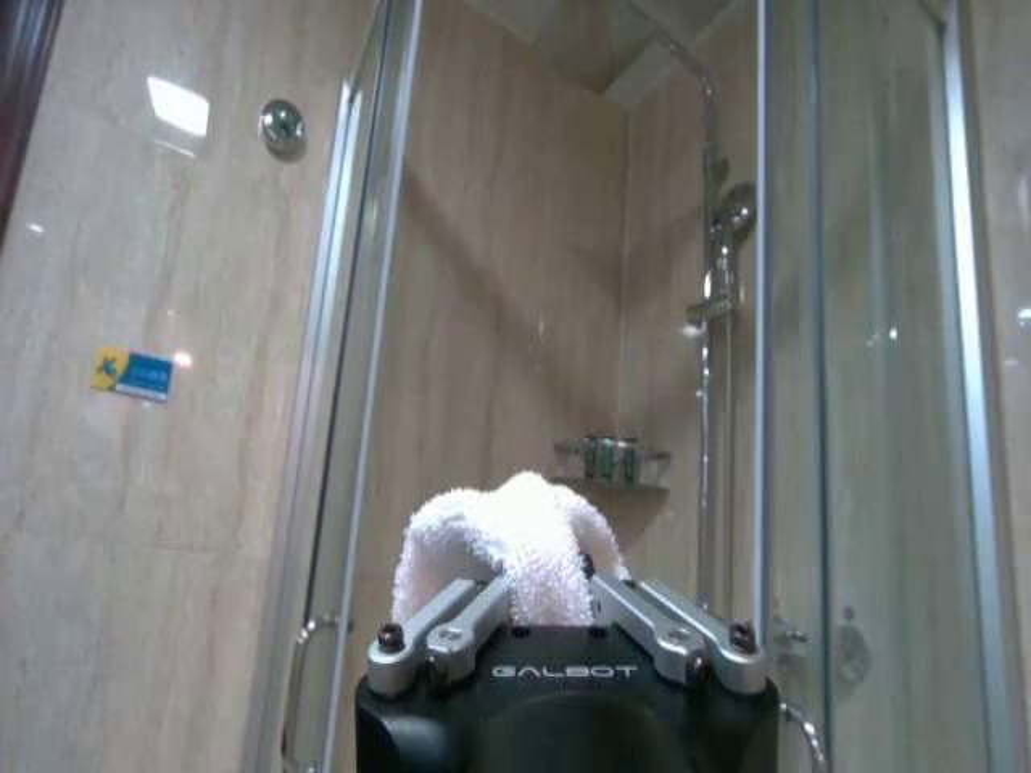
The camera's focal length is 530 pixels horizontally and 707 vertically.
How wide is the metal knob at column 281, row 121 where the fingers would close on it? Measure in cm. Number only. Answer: 9.2
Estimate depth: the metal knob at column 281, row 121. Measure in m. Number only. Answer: 1.187
